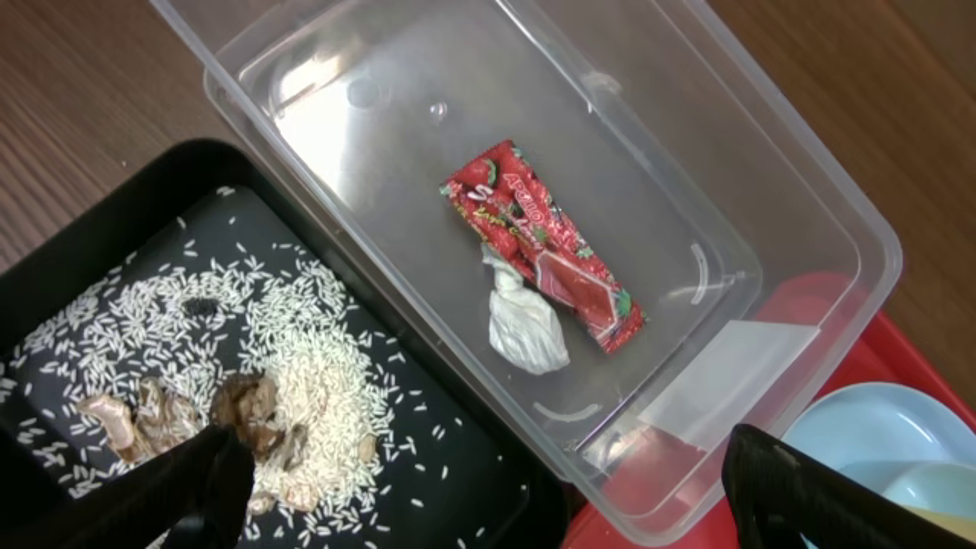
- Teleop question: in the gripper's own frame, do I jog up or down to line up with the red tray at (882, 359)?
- down
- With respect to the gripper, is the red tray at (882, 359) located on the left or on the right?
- right
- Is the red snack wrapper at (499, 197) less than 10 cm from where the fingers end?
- no
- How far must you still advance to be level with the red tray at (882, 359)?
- ~20.8 cm
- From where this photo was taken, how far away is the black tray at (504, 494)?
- ~28.0 cm
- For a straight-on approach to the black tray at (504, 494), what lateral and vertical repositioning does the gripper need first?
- right 0.9 cm, then down 16.3 cm
